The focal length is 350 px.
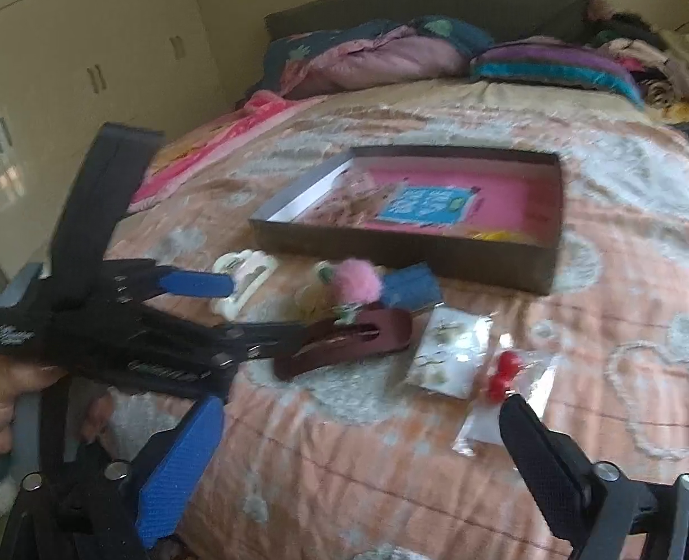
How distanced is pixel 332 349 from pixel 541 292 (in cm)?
16.0

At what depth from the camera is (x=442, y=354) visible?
209mm

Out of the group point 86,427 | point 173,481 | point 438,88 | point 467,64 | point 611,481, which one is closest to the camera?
point 611,481

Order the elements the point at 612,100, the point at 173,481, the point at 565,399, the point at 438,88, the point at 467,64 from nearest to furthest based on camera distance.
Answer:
1. the point at 173,481
2. the point at 565,399
3. the point at 612,100
4. the point at 438,88
5. the point at 467,64

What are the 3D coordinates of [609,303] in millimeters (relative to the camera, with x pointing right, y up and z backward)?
(198, -14, -204)

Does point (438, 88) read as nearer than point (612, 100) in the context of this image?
No

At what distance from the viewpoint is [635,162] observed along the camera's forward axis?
1.240 feet

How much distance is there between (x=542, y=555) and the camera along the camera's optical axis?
0.108 metres

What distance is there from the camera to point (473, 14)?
4.722 feet

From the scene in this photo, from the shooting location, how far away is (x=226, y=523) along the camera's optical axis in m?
0.182

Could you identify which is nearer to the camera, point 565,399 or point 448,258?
point 565,399

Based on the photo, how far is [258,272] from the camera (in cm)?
32.4

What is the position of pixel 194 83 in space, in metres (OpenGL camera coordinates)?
(-1.273, 1.661, -2.381)

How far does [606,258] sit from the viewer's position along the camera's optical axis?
23.7 cm

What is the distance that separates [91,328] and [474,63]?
1349 millimetres

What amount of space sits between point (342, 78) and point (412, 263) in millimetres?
1300

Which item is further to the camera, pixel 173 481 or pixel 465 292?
pixel 465 292

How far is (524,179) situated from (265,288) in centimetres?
32.9

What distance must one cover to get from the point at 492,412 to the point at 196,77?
3.159 m

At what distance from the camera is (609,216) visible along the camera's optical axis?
10.96 inches

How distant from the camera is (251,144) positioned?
0.853 m

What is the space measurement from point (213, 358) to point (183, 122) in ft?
9.590

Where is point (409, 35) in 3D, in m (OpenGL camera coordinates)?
(0.256, 1.042, -1.181)
